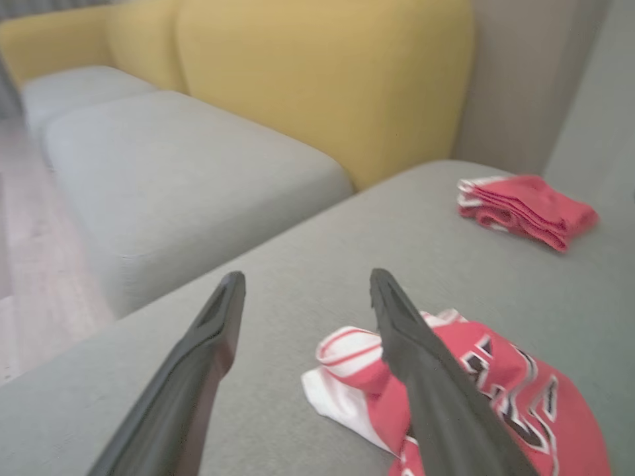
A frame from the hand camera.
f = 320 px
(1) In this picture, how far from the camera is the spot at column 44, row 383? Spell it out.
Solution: Thirty-one centimetres
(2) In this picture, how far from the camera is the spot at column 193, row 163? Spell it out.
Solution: Seventy-three centimetres
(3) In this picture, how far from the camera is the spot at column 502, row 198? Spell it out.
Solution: Forty-five centimetres
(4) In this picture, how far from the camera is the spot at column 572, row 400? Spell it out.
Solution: Twenty centimetres
